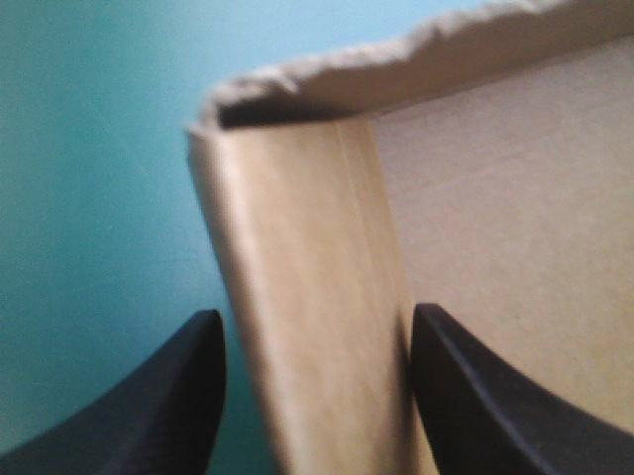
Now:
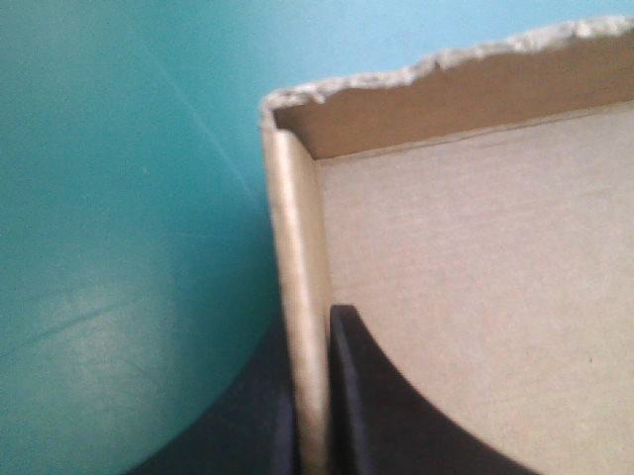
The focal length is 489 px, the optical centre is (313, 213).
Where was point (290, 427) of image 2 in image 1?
on the gripper
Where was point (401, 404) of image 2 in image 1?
on the gripper
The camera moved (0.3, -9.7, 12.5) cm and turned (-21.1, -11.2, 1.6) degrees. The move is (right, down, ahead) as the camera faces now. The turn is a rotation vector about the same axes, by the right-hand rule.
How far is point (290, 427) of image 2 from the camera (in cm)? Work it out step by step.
Match in image 1: it moves with the camera, so can't triangulate
Depth ≈ 7.2 cm
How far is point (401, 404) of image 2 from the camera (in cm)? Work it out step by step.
Match in image 1: it moves with the camera, so can't triangulate
Depth ≈ 7.5 cm
